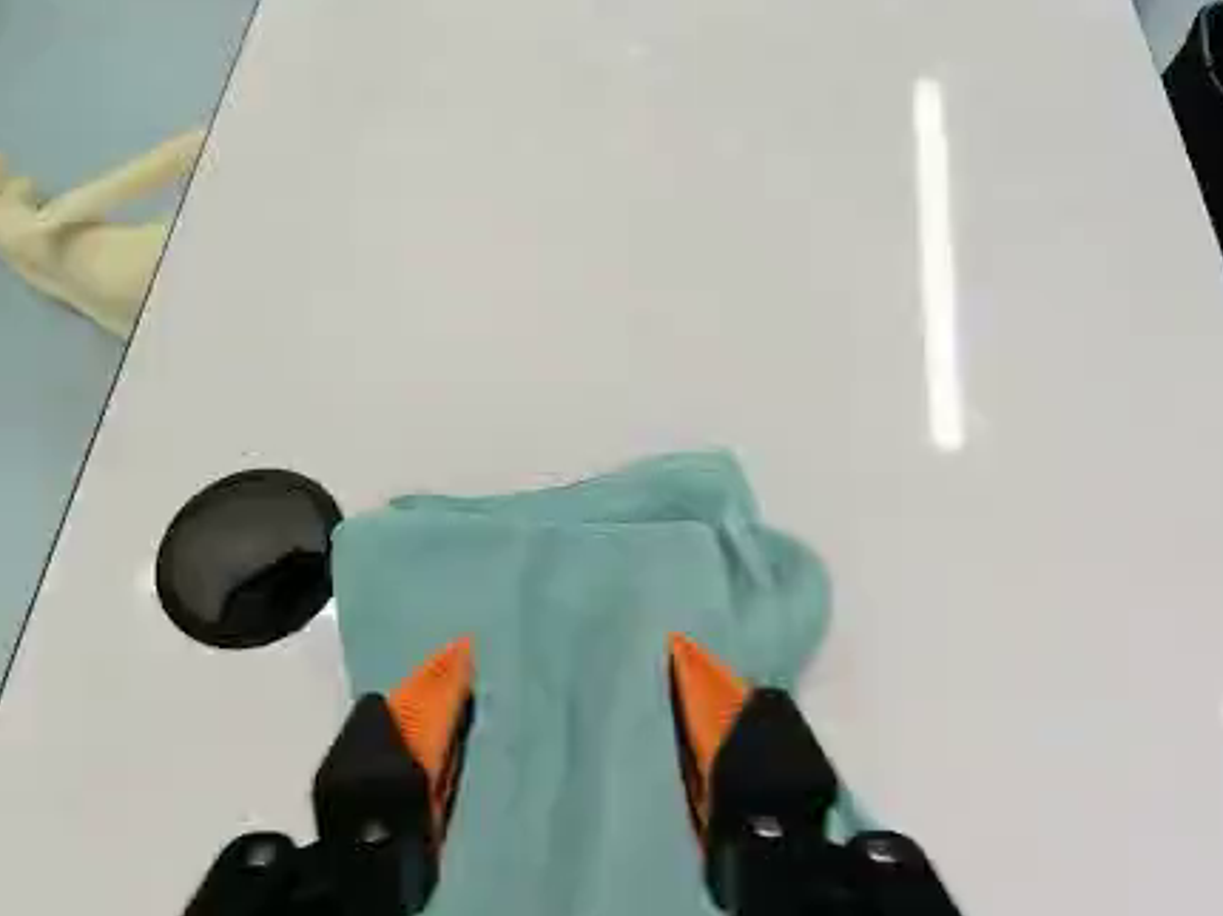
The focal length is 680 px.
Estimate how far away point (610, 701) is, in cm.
25.5
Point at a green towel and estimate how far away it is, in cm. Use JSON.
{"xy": [578, 829], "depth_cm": 24.4}
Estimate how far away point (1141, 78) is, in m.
0.429
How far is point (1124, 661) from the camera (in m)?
0.298
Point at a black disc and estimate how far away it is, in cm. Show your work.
Location: (243, 558)
Opposite edges: (247, 470), (247, 647)
Span in pixels = 647 - 470 = 177 px
Physical span ≈ 8.8 cm
Distance from the camera = focal length · physical span / span in pixels = 680 · 8.8 / 177 = 33.8 cm
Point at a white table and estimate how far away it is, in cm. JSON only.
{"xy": [1048, 829], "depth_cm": 27.3}
